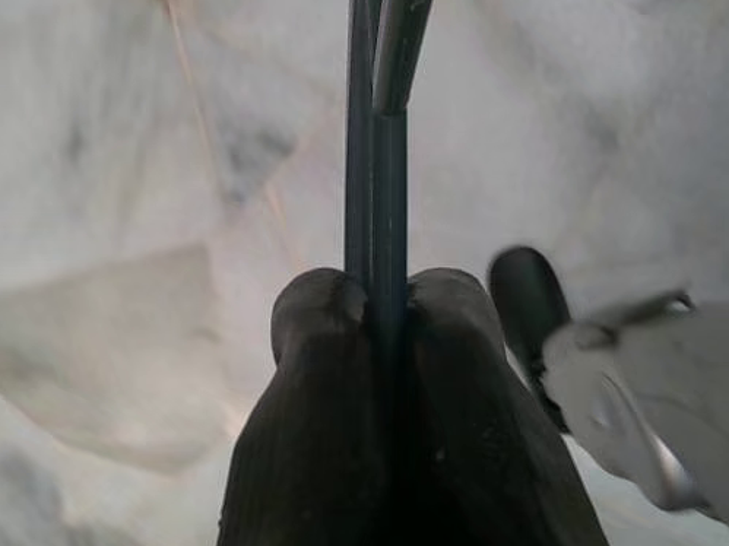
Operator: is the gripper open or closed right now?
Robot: it's closed, or very nearly so.
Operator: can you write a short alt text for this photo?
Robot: dark gripper fingers around a thin, dark, rod-like object above a pale marbled surface, with a blurry grey and black object off to the right.
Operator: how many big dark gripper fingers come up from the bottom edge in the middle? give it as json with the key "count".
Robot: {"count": 2}
Operator: Tell me the distance from the viewpoint to point (139,437). (Unit: cm)
Robot: 65.9 cm.
